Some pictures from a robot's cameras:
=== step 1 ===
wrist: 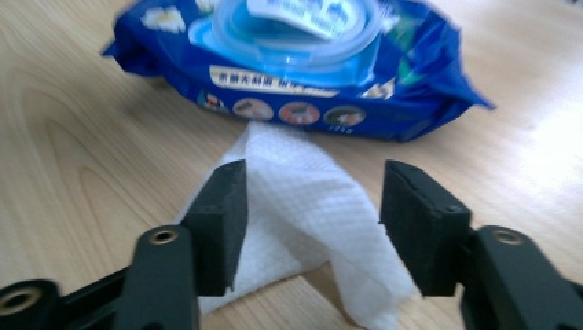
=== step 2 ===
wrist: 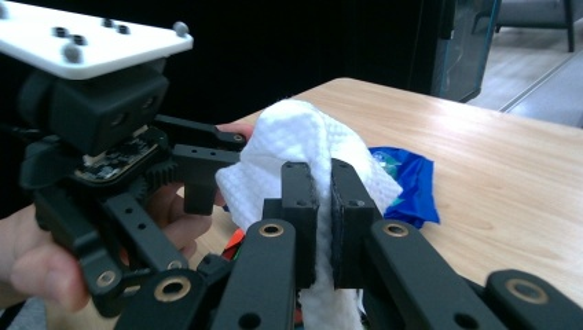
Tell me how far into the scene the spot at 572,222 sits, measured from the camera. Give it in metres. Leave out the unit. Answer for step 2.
0.270
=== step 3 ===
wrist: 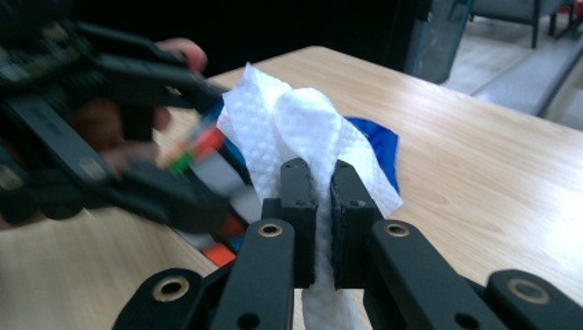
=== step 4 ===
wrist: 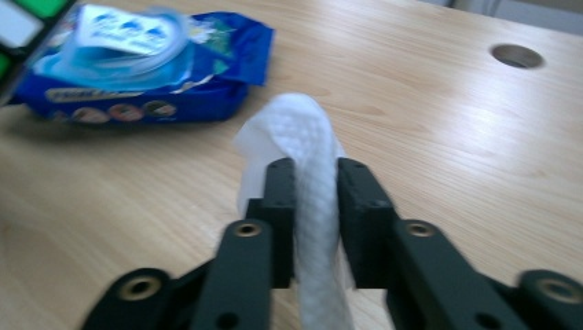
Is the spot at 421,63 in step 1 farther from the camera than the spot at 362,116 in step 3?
no
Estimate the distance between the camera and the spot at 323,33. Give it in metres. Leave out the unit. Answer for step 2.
1.324
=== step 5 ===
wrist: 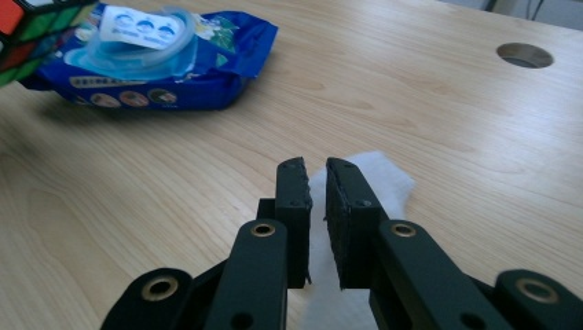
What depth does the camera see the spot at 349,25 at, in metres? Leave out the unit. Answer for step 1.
0.172
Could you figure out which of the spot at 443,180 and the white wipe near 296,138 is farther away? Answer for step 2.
spot at 443,180
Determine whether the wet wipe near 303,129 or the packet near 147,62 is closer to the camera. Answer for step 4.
wet wipe
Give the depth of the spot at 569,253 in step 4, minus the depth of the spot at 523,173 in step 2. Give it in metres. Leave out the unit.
-0.164
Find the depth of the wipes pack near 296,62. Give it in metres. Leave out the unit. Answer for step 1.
0.162
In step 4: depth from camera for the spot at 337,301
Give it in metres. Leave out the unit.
0.083
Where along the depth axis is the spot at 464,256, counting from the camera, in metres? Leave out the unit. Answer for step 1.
0.069
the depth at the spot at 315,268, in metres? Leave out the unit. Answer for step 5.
0.165
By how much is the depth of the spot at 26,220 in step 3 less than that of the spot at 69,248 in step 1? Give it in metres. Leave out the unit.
0.030
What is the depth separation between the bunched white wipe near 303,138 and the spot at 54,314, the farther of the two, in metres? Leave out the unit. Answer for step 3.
0.104
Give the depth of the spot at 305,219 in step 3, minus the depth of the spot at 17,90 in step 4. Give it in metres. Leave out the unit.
-0.120
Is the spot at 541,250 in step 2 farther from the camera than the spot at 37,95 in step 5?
no
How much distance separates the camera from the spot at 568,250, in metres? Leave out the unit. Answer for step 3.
0.245
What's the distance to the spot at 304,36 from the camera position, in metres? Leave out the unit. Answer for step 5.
0.341
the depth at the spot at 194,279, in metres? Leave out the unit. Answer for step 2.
0.057
